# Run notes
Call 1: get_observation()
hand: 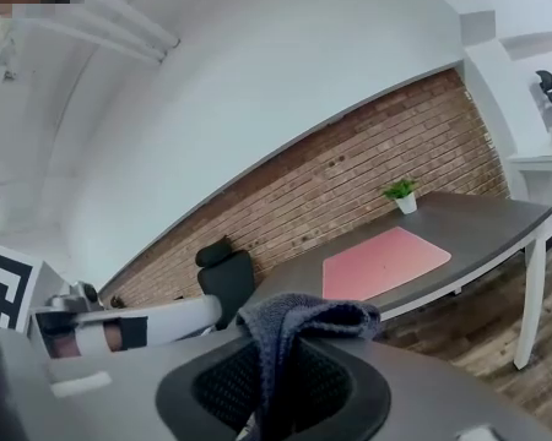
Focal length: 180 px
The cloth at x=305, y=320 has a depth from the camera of 87 mm.
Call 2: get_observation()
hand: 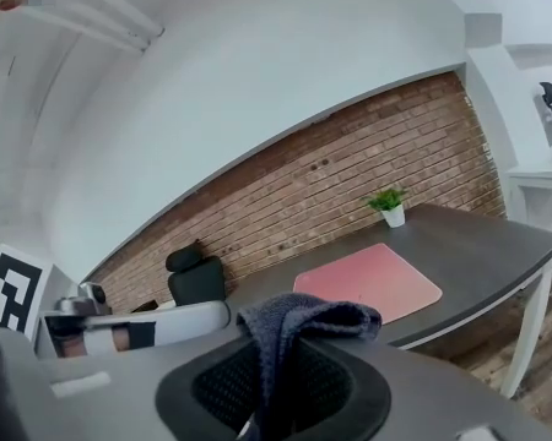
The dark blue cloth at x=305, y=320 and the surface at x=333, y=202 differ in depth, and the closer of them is the dark blue cloth at x=305, y=320.
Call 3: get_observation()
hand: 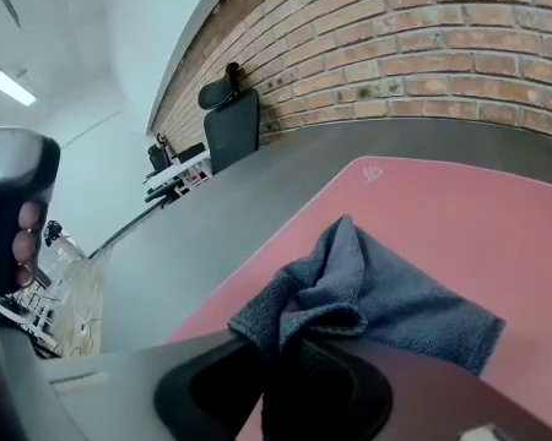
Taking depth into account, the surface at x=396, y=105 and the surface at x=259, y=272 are 594 mm apart.
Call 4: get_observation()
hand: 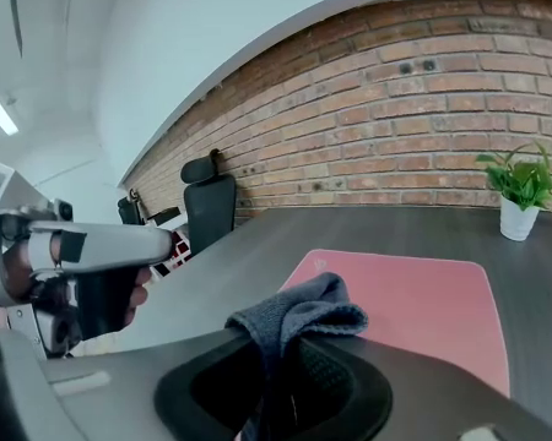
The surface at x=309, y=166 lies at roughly 745 mm from the camera.
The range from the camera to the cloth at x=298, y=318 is 89 mm.
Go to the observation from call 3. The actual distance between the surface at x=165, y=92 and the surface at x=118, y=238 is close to 3577 mm.
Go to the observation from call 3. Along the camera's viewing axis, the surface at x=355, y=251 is 135 mm out.
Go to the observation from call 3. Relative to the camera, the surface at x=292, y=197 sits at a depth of 273 mm.
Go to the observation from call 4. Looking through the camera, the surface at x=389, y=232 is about 461 mm away.
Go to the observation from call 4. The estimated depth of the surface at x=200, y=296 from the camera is 426 mm.
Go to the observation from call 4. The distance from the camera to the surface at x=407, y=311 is 240 mm.
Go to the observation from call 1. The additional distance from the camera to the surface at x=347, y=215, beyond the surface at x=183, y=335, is 1036 mm.
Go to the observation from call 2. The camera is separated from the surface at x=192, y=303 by 1152 mm.
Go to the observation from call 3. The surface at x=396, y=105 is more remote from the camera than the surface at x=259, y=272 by 257 mm.
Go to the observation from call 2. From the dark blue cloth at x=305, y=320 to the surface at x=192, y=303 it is 1331 mm.
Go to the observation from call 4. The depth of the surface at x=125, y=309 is 113 mm.
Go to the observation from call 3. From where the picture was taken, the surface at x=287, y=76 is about 628 mm away.
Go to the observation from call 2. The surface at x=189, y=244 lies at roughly 1332 mm from the camera.
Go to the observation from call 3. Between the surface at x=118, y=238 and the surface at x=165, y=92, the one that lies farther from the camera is the surface at x=118, y=238.
